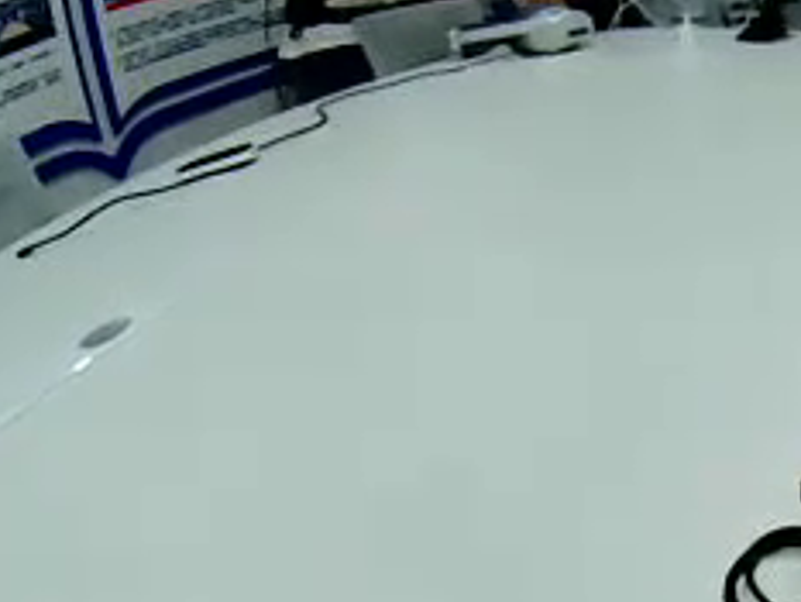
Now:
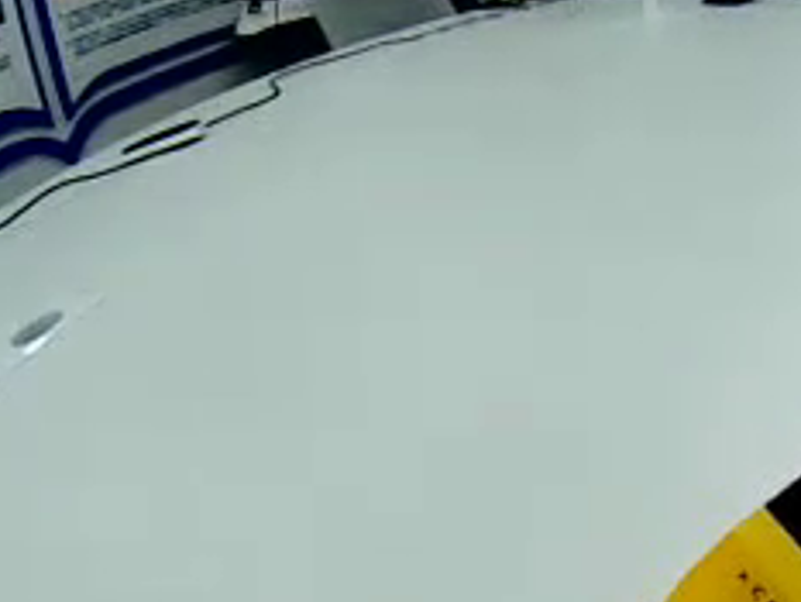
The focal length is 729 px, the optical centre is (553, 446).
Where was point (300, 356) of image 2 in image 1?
[357, 363]
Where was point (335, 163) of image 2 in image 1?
[385, 190]
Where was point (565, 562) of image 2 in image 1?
[584, 537]
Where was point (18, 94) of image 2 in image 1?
[68, 107]
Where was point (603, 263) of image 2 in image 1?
[629, 288]
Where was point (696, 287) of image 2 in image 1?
[711, 311]
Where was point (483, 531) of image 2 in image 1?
[515, 511]
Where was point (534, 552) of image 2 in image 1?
[558, 528]
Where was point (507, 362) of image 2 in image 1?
[541, 373]
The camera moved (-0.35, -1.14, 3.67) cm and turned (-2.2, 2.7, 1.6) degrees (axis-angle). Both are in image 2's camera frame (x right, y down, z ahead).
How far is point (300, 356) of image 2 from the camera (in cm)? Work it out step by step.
In image 1: (357, 363)
Lens distortion: too large to triangulate
Depth by eye ≈ 29.6 cm
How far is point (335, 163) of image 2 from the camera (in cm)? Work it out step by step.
In image 1: (385, 190)
Lens distortion: too large to triangulate
Depth by eye ≈ 52.5 cm
